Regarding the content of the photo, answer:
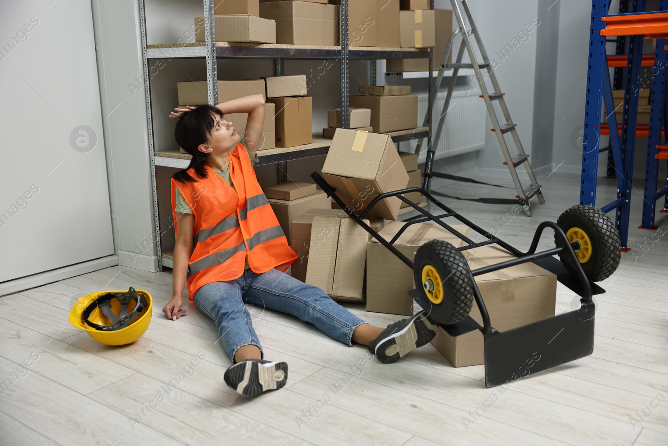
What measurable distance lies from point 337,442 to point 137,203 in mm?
1795

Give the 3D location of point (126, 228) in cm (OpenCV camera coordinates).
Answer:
(-104, 3, 286)

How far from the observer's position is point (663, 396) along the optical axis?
1.59 metres

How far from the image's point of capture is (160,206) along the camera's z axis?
9.21 ft

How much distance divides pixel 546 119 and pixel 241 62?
10.9ft

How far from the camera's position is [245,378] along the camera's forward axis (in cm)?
155

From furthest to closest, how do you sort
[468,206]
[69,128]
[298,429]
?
[468,206], [69,128], [298,429]

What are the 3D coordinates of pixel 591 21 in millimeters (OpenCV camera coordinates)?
(1128, -882, 2486)

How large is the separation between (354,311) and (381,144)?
67 cm

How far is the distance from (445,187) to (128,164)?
2.91m

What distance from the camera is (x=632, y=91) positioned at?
308 centimetres

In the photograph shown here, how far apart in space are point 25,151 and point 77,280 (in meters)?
0.63

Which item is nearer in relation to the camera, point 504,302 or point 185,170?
point 504,302

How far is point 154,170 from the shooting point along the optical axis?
2.69 meters

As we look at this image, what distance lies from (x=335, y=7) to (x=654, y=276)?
207cm

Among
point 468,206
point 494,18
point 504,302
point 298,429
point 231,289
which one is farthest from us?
point 494,18

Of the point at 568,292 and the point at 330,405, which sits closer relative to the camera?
the point at 330,405

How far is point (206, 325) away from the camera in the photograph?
2.14 m

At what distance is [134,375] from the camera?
176 cm

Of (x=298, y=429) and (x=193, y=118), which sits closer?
(x=298, y=429)

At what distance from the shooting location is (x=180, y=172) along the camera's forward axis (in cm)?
217

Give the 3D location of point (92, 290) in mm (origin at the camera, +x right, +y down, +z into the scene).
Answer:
(-1077, 300, 2533)

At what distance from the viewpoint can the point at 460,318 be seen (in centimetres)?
153
